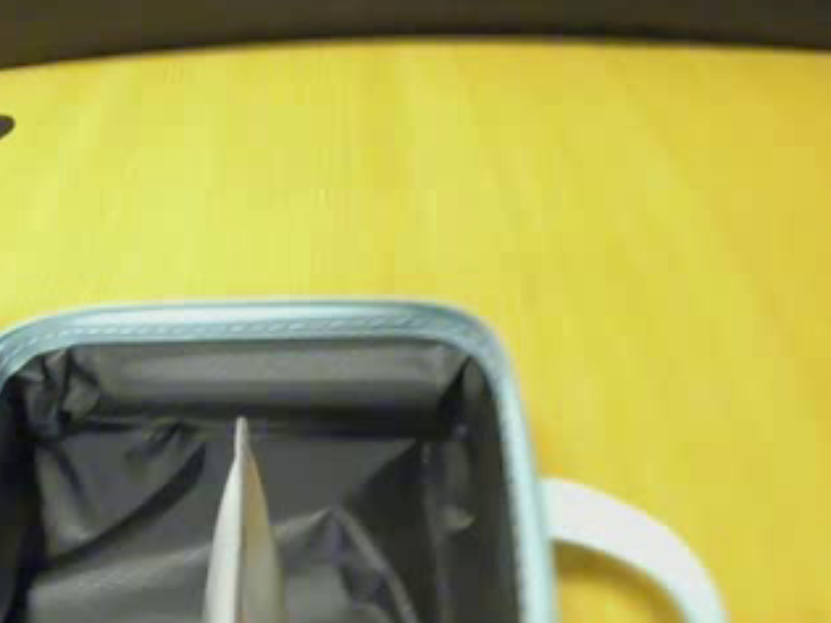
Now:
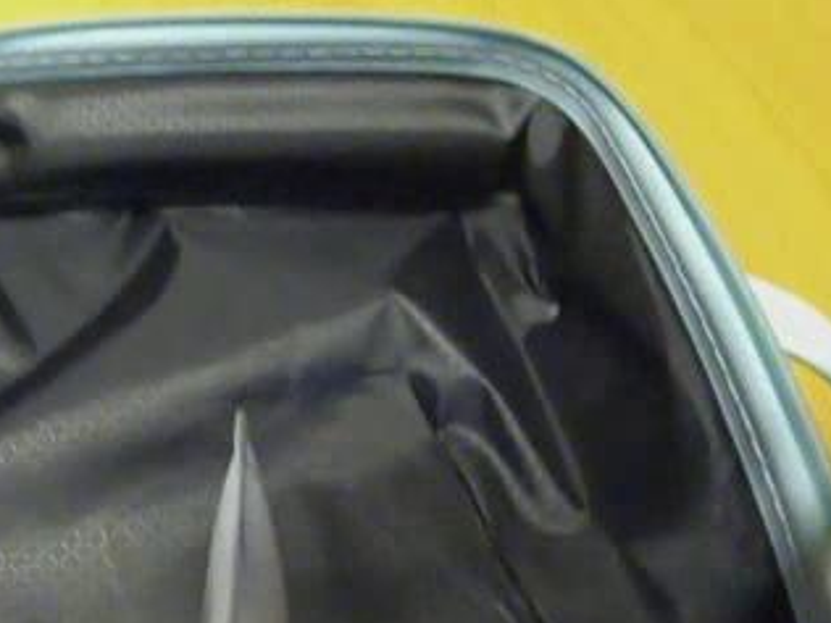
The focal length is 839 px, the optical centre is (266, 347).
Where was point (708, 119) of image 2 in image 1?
[708, 322]
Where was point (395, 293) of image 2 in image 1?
[339, 505]
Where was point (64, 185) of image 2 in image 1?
[131, 413]
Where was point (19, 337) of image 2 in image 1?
[88, 517]
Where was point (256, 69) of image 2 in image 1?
[253, 337]
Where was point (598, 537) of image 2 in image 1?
out of view
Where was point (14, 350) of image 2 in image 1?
[83, 525]
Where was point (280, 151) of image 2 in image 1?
[272, 394]
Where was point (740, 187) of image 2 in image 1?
[717, 390]
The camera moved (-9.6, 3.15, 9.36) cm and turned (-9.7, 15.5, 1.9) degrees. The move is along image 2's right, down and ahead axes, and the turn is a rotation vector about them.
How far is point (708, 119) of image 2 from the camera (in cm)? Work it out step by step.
In image 1: (708, 322)
Lens distortion: too large to triangulate
Depth ≈ 35.8 cm
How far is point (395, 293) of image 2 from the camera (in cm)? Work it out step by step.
In image 1: (339, 505)
Lens distortion: too large to triangulate
Depth ≈ 24.9 cm
